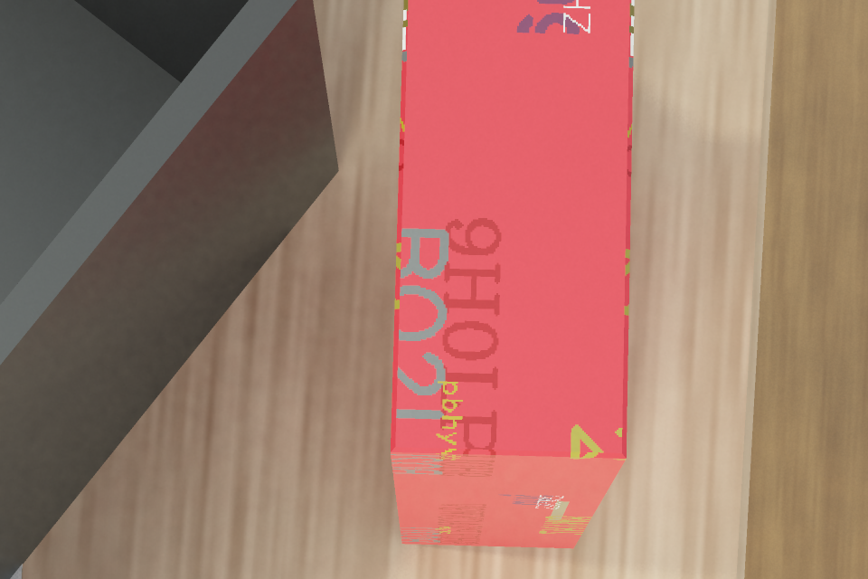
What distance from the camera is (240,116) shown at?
0.579 m

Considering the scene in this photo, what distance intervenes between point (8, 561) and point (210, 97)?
0.175 meters

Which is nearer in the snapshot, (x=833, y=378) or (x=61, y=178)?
(x=61, y=178)

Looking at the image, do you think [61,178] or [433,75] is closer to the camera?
[433,75]

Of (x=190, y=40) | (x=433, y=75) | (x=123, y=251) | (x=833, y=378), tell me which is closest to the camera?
(x=433, y=75)

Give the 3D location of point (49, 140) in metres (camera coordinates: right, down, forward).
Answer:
(-0.089, -0.034, 0.719)

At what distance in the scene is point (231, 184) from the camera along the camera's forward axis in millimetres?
616

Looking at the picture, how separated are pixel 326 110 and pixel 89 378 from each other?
3.07 inches

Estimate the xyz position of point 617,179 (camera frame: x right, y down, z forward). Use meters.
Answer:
(0.031, -0.018, 0.520)

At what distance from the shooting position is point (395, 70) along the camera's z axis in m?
0.725

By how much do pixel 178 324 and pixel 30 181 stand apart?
6.7 centimetres

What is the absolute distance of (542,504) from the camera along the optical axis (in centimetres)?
60.0

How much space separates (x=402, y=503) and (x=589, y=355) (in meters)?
0.101

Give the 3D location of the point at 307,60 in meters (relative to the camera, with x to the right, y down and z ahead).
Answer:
(-0.024, -0.044, 0.599)

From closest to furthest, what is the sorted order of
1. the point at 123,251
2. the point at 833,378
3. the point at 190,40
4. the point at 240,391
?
the point at 123,251 → the point at 190,40 → the point at 240,391 → the point at 833,378

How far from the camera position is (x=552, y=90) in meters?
0.523

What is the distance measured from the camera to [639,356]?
71.5 centimetres

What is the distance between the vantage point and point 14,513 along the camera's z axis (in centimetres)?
65.3

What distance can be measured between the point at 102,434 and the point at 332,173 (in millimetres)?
83

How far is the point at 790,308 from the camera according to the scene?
4.562 feet

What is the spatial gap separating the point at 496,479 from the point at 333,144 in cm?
15.5

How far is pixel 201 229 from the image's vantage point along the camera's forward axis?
62.1 centimetres

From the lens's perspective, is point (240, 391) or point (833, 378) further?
point (833, 378)
